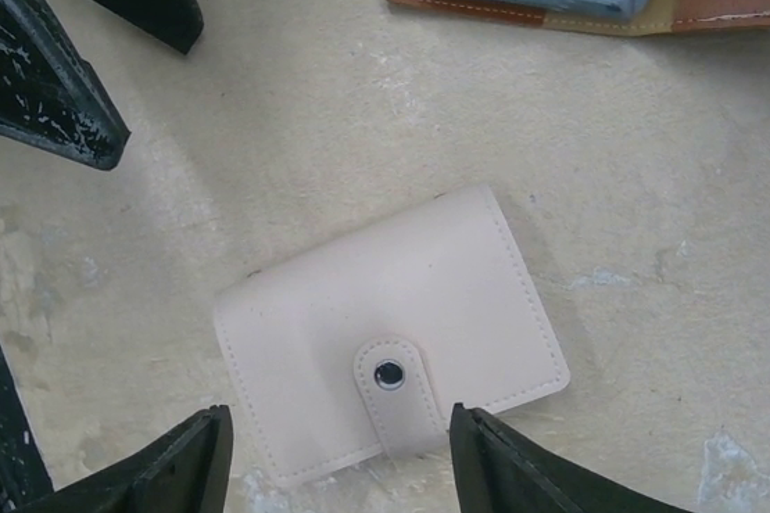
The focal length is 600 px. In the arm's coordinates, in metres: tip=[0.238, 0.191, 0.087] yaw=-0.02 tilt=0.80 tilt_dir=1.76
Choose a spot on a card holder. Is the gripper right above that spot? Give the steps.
Card holder: at (389, 329)
Spot straight below the gripper: (370, 406)
Error right in the picture ≈ 0.006 m
Error up in the picture ≈ 0.025 m
Picture right, in the arm's axes = (cos(yaw), sin(yaw)) = (cos(-0.02), sin(-0.02)) = (1.000, -0.020)
Picture up, in the arm's axes = (-sin(yaw), cos(yaw)) = (0.020, 1.000)
Move = error right × picture right + error up × picture up = 0.006 × (1.000, -0.020) + 0.025 × (0.020, 1.000) = (0.007, 0.025) m
New position = tip + move = (0.238, 0.191) + (0.007, 0.025) = (0.245, 0.216) m
Distance to move = √(0.007² + 0.025²) = 0.026 m
Lined up (within 0.02 m)? 0.026 ≥ 0.02, so no
